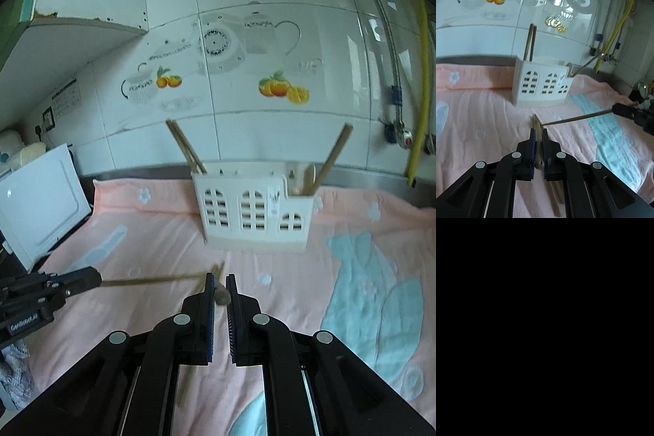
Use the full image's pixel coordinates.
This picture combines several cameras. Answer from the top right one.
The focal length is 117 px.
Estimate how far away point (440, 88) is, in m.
0.307
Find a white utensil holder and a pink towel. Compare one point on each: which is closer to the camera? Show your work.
White utensil holder: at (542, 85), depth ≈ 33.6 cm
Pink towel: at (471, 116), depth ≈ 26.9 cm
Depths: 26.9 < 33.6
Answer: pink towel
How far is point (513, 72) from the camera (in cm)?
39.6
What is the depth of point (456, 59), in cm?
30.9
